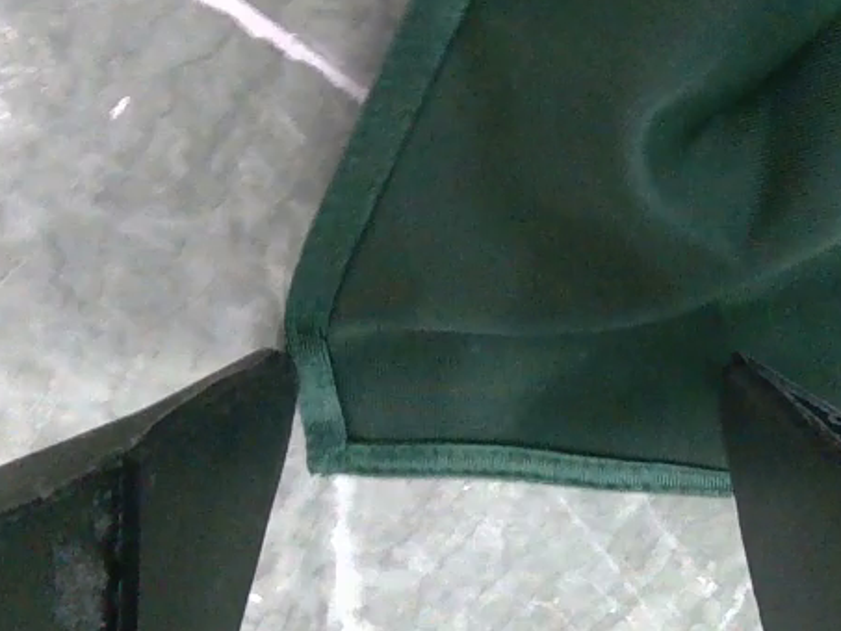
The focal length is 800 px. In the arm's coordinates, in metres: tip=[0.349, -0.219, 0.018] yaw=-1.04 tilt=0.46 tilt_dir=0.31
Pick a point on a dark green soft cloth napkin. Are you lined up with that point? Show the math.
Dark green soft cloth napkin: pixel (808, 62)
Spot straight below the gripper: (502, 356)
Gap right in the image ≈ 0.048 m
Gap up in the image ≈ 0.056 m
Image right, in the arm's axes = (cos(yaw), sin(yaw)) = (cos(-1.04), sin(-1.04)) = (0.506, -0.862)
Image up, in the arm's axes = (-sin(yaw), cos(yaw)) = (0.862, 0.506)
Move = gap right · image right + gap up · image up = 0.048 · (0.506, -0.862) + 0.056 · (0.862, 0.506) = (0.073, -0.013) m
New position = tip + move = (0.349, -0.219) + (0.073, -0.013) = (0.422, -0.232) m
Distance to move = √(0.073² + (-0.013)²) = 0.074 m
Lined up (within 0.02 m)? 0.074 ≥ 0.02, so no
